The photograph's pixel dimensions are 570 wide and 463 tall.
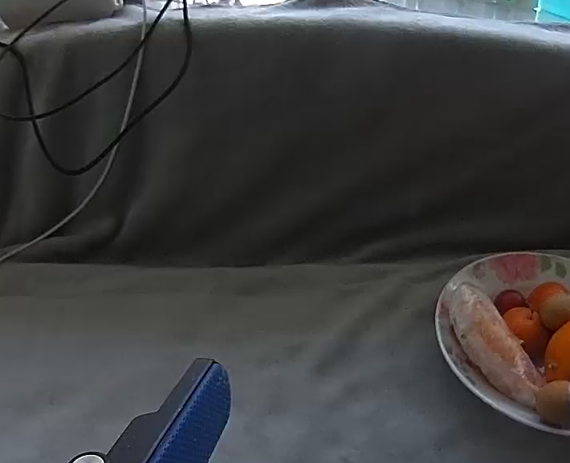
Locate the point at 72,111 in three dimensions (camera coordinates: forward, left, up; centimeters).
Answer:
(37.5, 18.0, 9.6)

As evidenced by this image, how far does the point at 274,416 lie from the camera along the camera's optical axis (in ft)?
0.954

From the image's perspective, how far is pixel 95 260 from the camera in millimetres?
439

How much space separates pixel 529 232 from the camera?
428 millimetres

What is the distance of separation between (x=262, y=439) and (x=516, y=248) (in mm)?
302

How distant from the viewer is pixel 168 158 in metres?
0.401

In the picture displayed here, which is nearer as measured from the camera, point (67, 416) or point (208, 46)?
point (67, 416)

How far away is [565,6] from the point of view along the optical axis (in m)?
0.604

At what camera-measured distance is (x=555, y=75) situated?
0.351 meters

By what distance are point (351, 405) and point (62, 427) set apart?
189 millimetres

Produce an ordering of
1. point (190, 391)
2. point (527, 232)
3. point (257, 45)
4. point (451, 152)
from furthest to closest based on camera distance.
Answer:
1. point (527, 232)
2. point (451, 152)
3. point (257, 45)
4. point (190, 391)

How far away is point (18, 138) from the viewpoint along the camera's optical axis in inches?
15.26

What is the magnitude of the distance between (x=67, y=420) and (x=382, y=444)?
201 millimetres

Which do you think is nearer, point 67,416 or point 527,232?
point 67,416

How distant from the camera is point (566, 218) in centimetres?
42.0

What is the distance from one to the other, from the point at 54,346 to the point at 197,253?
15.8 cm

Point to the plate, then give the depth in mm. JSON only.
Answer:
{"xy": [491, 271], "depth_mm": 358}

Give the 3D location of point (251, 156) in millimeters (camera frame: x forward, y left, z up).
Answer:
(398, 28, 60)
